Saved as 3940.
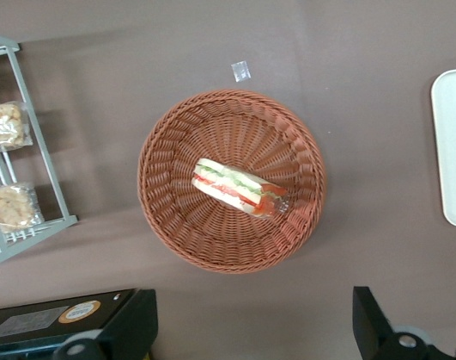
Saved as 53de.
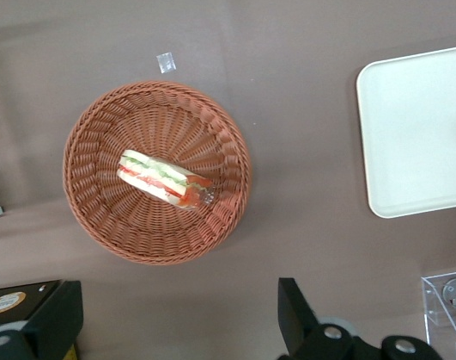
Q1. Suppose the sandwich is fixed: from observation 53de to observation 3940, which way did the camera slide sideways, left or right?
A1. left

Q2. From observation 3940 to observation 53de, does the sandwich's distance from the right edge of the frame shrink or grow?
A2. grow

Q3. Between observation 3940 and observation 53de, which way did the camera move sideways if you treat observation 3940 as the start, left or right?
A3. right

